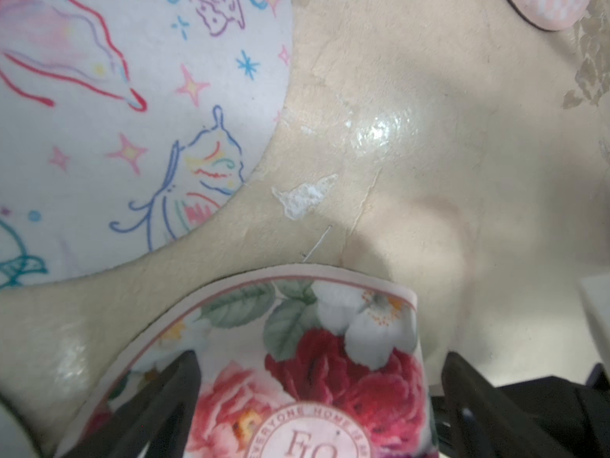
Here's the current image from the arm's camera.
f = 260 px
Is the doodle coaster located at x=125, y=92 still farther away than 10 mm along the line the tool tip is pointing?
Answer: yep
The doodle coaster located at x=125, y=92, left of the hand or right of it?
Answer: left
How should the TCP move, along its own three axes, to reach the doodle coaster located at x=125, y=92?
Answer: 64 mm left, then 84 mm up, then 28 mm forward
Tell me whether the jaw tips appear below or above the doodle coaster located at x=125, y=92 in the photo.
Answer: below
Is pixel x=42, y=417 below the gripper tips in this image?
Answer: yep
